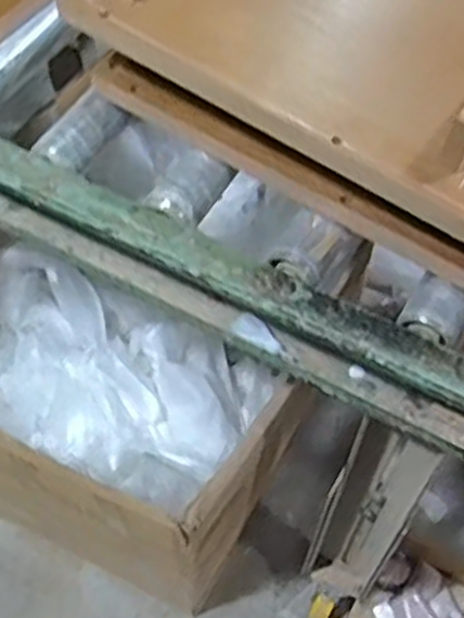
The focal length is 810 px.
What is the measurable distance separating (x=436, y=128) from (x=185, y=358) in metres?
0.54

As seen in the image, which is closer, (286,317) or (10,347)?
(286,317)

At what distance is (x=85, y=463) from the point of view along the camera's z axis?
1.10 metres

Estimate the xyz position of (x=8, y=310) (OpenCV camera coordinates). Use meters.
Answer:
(-0.342, 0.004, 1.252)

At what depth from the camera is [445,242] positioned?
0.77 meters

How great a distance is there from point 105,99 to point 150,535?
21.17 inches

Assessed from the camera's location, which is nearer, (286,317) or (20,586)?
(286,317)

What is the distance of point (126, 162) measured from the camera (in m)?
1.45

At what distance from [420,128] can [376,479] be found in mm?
477

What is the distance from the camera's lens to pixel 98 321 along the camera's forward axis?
4.038ft

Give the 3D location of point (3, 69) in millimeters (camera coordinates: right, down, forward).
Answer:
(-268, -279, 984)

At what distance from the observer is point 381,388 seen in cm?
84.8

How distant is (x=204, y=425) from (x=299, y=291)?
1.334ft

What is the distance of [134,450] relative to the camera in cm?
111.0

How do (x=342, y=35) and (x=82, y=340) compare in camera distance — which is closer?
(x=342, y=35)

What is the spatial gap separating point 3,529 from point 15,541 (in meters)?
0.03

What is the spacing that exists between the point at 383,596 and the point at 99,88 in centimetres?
89.6

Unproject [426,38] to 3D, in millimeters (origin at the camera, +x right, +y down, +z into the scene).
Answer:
(201, -278, 853)

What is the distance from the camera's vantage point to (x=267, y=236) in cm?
144.5

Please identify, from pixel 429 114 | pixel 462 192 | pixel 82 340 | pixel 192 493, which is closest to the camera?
pixel 462 192

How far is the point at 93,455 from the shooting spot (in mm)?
1103

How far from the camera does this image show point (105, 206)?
85.9 centimetres

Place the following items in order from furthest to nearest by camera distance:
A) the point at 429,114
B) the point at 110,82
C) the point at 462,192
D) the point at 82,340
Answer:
the point at 82,340
the point at 110,82
the point at 429,114
the point at 462,192
